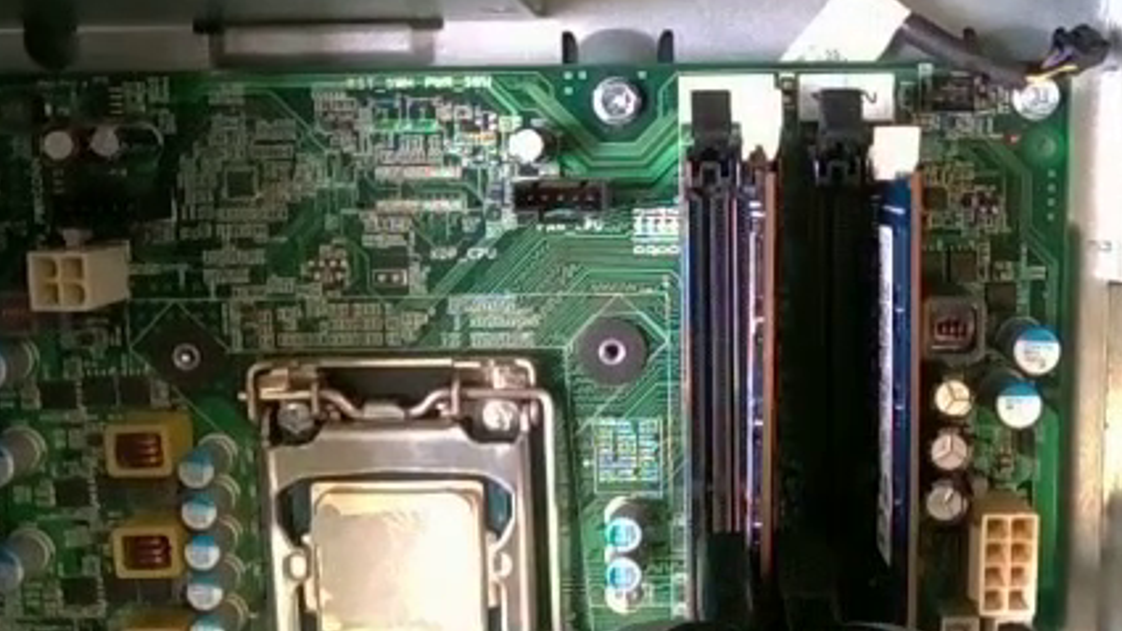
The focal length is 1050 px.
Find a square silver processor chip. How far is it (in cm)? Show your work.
Position in the image: (399, 576)
Endpoints: (312, 571), (487, 571)
Size in the image = 487 - 312 = 175 px
True size ≈ 3.0 cm
Depth = focal length × true size / size in the image = 1050 × 3.0 / 175 = 18.0 cm
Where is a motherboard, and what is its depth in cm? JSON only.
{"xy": [270, 392], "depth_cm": 18.0}
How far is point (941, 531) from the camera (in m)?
0.179
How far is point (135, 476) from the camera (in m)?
0.183
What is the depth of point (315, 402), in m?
0.179
